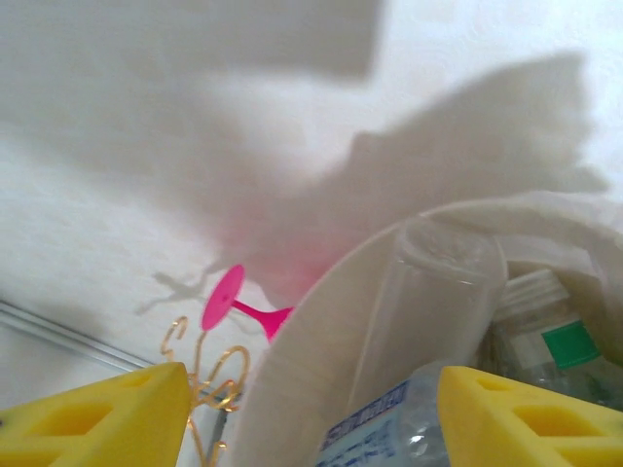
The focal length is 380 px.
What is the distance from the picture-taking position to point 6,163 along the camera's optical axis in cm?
36.3

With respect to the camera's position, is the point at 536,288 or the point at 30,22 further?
the point at 30,22

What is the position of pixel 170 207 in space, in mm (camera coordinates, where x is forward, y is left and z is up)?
(379, 139, 29)

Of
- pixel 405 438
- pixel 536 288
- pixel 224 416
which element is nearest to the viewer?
pixel 405 438

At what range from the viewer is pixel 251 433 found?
0.24 metres

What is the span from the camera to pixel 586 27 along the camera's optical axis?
20.6 cm

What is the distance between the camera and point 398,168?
299mm

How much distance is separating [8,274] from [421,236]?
650mm

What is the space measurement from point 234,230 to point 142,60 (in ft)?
0.59

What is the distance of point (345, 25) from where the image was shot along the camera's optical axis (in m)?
0.22

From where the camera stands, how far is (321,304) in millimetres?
270

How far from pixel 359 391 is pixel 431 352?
0.191 feet

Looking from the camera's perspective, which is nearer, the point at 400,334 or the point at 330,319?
the point at 400,334

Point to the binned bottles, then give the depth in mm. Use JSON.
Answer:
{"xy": [428, 292], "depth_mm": 195}

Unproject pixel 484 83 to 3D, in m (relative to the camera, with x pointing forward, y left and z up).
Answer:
(0.237, -0.108, 0.096)

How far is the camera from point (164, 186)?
354 millimetres

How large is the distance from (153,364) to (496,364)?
2.603ft

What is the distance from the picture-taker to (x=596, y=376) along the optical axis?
0.18m
